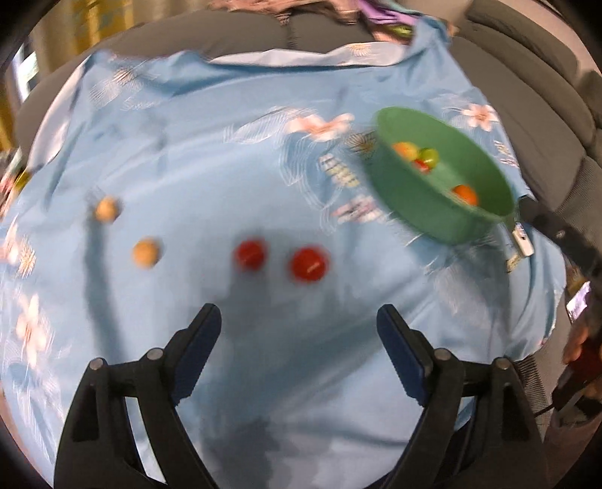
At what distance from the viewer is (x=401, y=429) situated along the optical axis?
0.438 ft

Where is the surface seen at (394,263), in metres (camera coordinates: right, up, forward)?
(0.079, -0.015, 0.185)

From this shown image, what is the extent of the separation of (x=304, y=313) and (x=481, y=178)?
12.44 inches

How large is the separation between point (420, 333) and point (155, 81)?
1.827 ft

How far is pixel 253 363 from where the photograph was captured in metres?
0.156

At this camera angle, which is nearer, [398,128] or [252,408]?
[252,408]

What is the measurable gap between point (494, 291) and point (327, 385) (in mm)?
227

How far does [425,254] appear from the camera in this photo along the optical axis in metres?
0.223

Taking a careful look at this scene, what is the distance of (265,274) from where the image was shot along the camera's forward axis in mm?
197

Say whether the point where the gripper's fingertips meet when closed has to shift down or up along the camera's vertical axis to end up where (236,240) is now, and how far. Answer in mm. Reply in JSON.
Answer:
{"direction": "up", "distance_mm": 40}

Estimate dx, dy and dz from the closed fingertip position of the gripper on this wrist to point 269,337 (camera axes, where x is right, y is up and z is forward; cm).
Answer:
(-2.5, -3.7, 3.8)

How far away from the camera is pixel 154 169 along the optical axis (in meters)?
0.225

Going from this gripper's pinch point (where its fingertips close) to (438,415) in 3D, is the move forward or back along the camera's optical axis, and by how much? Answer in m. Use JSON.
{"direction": "back", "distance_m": 0.089}

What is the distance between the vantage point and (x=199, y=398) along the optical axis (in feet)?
0.439

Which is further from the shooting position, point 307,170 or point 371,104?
point 371,104

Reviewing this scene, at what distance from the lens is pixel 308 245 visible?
217 mm

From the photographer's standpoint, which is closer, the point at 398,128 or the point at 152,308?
the point at 152,308

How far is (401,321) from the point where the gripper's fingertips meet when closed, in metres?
0.059

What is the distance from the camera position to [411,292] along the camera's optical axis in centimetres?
16.9

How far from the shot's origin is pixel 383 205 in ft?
0.822

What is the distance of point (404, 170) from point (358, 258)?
0.300 feet

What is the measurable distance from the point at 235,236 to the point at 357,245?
0.376 feet

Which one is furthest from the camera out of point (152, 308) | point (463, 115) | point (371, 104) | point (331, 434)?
point (463, 115)

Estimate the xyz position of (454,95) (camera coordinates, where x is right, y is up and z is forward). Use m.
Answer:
(0.464, 0.459, 0.473)

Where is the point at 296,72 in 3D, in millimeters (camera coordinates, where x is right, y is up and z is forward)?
(-13, 426, 449)

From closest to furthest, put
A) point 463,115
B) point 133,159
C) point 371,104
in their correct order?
point 133,159, point 371,104, point 463,115

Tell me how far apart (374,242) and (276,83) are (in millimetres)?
415
